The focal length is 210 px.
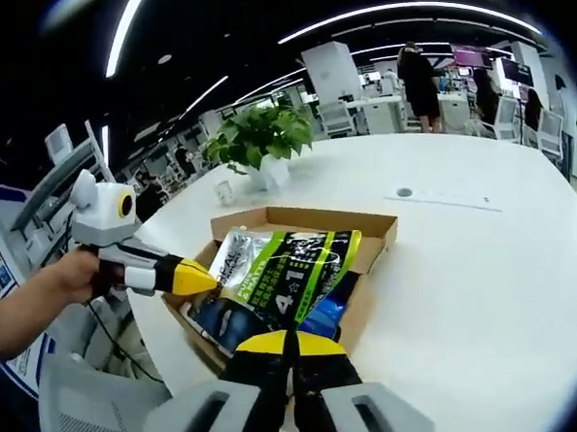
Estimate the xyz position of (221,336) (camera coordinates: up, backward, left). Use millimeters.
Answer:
(-100, -145, 57)

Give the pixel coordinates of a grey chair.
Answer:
(77,403)

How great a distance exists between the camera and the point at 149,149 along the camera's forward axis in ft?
17.147

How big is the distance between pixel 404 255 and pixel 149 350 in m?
0.537

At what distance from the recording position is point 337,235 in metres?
0.149

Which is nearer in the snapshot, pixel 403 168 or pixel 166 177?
pixel 403 168

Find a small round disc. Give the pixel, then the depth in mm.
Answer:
[404, 192], 434 mm

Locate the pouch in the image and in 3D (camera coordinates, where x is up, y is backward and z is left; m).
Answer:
(290,272), at (-0.042, -0.149, -0.002)

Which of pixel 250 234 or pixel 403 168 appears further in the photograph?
pixel 403 168

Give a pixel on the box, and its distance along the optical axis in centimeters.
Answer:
[378,223], 31.9 centimeters

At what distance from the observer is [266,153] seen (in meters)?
0.644

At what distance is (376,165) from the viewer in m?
0.610

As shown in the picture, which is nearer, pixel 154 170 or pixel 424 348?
pixel 424 348

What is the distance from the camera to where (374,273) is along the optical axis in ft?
0.951

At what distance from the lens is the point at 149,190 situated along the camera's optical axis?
90.95 inches

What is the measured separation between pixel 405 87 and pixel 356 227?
262.7 centimetres

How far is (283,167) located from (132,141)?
651.5cm

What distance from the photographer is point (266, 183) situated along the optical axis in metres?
0.725

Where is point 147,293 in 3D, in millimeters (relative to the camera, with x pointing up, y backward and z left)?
(-76, -163, 146)

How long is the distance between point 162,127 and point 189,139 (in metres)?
1.050

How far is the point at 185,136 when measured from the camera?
571.3 cm
